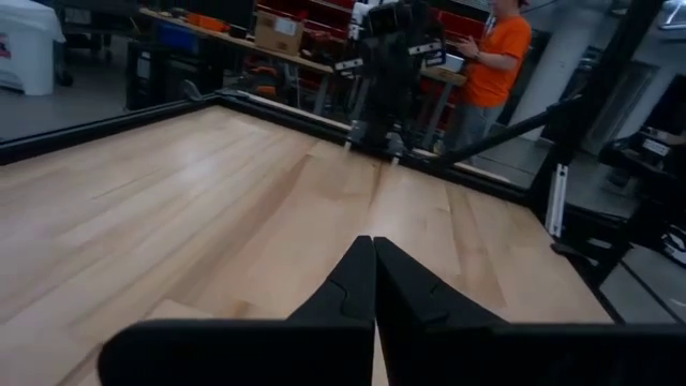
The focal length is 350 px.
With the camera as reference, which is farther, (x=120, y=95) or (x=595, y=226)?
(x=120, y=95)

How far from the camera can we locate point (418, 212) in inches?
22.28

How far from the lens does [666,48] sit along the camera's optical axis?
4343 mm

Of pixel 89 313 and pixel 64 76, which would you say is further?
pixel 64 76

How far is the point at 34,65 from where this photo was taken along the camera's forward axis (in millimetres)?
2568

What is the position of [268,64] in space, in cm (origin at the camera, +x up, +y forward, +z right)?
(129.6, 340.8, -75.8)

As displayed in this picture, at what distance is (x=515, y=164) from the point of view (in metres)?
3.584

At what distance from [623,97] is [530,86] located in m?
1.186

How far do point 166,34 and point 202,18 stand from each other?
1.326 feet

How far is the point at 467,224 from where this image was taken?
58.6 cm

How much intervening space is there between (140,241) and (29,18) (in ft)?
10.554

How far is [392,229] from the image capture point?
0.487 meters

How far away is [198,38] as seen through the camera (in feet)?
10.092

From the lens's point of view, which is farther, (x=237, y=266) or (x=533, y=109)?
(x=533, y=109)

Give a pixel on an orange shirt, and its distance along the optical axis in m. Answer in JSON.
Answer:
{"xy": [498, 54], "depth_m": 2.397}

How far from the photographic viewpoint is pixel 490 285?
0.429m

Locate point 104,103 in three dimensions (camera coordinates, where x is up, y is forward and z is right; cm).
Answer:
(79.3, 292.6, -205.2)

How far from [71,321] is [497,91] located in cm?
272.0
